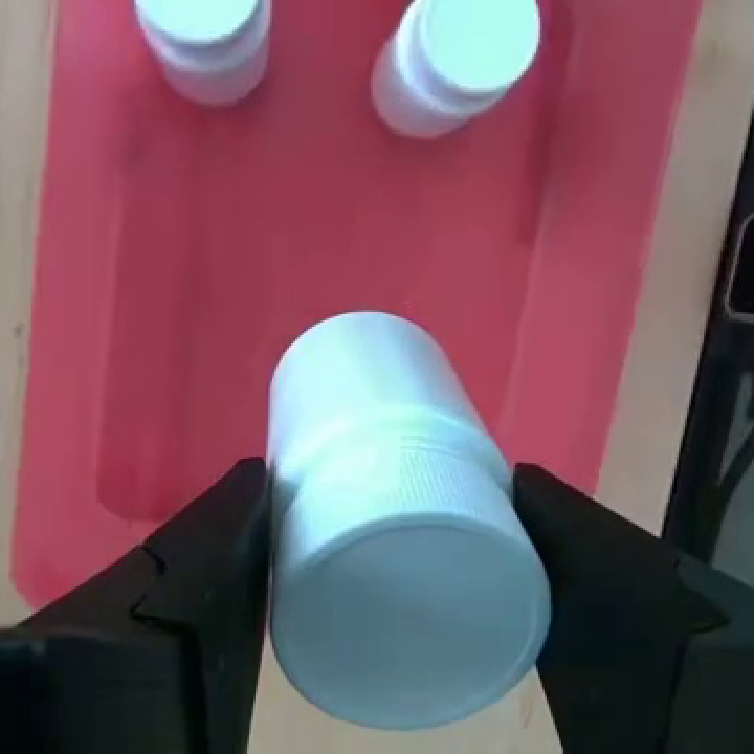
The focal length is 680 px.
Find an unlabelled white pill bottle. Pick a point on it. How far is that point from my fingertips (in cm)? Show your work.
Where the fingertips would meet: at (400, 501), depth ≈ 11.0 cm
Unlabelled white pill bottle: at (409, 579), depth ≈ 8.2 cm
Forward = object depth - fingertip depth = 8.2 - 11.0 = -2.8 cm
Right of the fingertips ≈ -0.2 cm
Down from the fingertips ≈ 0.4 cm
Straight-line distance = √(forward² + right² + down²) = √((-2.8)² + (-0.2)² + 0.4²) = 2.8 cm
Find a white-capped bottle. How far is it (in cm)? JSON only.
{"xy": [461, 51], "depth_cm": 19.4}
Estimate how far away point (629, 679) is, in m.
0.070
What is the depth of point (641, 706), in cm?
6.8
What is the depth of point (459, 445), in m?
0.094
